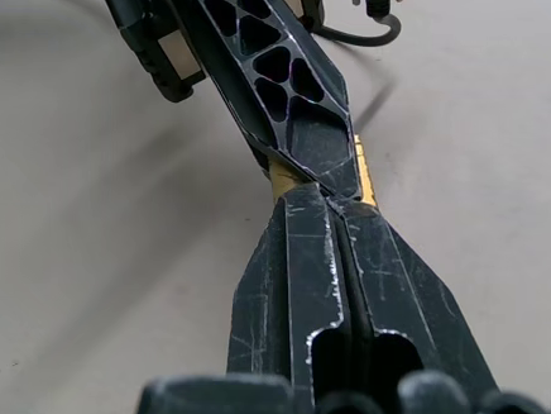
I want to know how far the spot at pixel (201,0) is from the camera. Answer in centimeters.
12.4 centimeters
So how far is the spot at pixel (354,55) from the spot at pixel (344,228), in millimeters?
236 millimeters
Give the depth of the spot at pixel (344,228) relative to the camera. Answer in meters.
0.078 meters
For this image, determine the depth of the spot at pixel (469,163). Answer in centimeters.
24.6 centimeters
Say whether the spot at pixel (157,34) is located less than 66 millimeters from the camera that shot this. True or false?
false
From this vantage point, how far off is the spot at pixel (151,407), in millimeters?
48 millimeters
